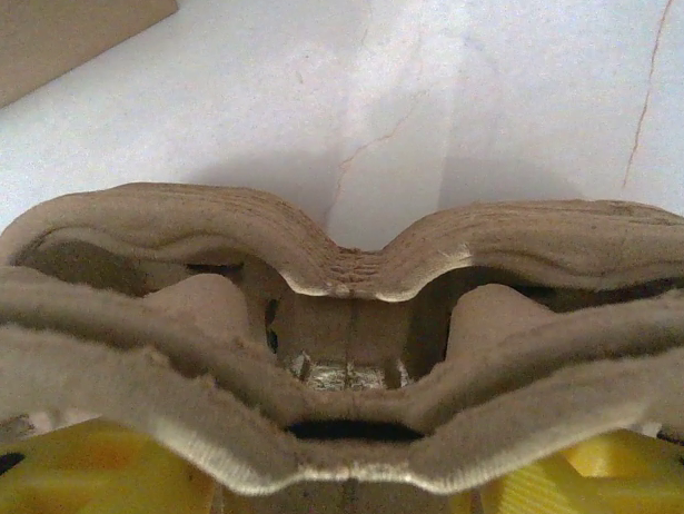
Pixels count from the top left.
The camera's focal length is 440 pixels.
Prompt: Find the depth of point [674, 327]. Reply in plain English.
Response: Roughly 0.060 m.

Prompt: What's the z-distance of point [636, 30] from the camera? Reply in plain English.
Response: 0.142 m, roughly.

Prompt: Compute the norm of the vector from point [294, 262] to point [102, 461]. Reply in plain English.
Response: It comes to 0.048 m.

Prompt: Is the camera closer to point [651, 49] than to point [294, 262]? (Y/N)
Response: N

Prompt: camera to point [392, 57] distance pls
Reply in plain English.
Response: The camera is 0.154 m from point [392, 57].

